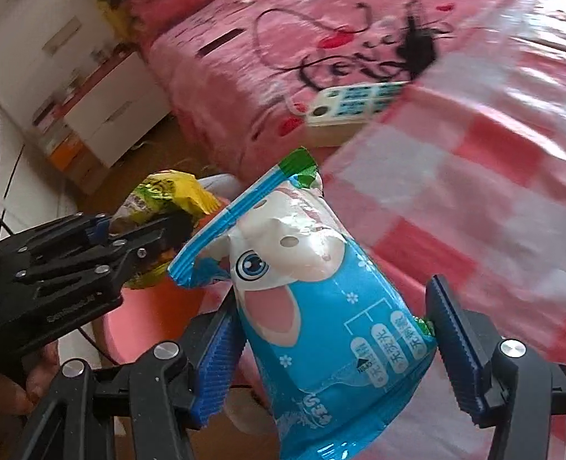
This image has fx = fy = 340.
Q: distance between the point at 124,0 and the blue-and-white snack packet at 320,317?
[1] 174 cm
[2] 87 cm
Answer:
1
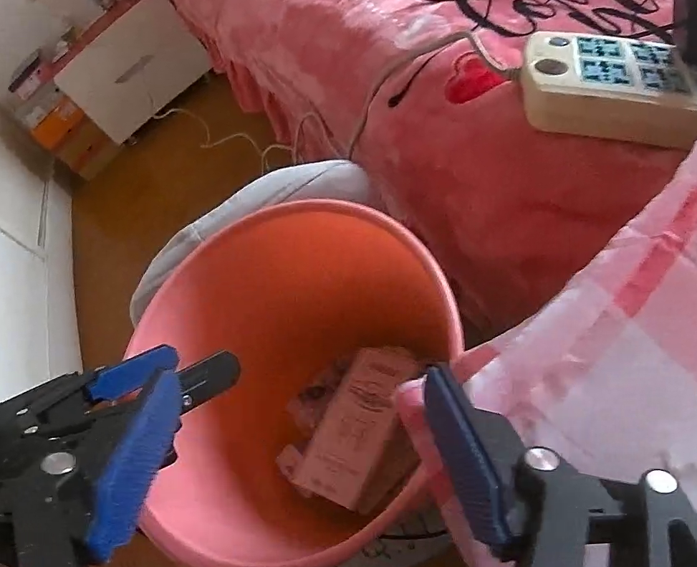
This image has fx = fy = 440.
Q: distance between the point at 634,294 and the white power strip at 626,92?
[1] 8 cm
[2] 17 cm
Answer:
2
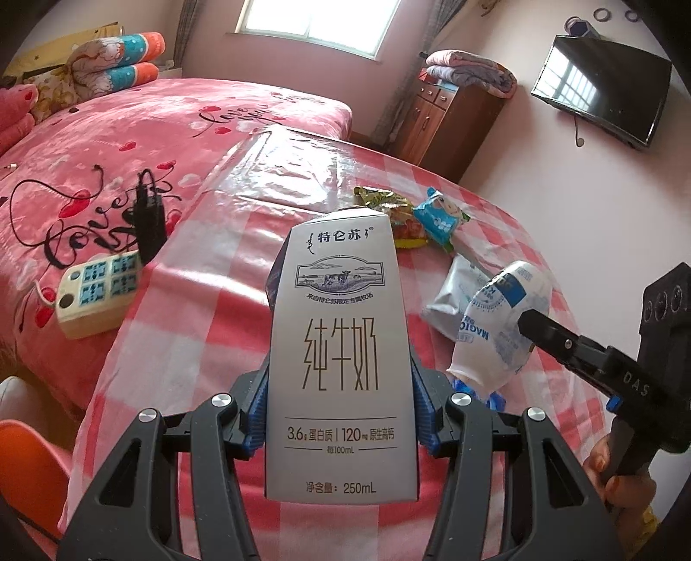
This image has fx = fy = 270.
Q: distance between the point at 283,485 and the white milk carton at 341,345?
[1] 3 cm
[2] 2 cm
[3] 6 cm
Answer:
3
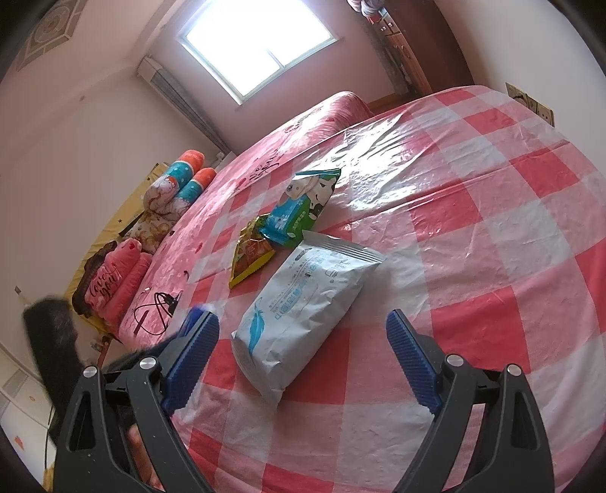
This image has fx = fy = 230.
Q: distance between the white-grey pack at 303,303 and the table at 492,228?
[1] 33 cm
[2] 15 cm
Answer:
2
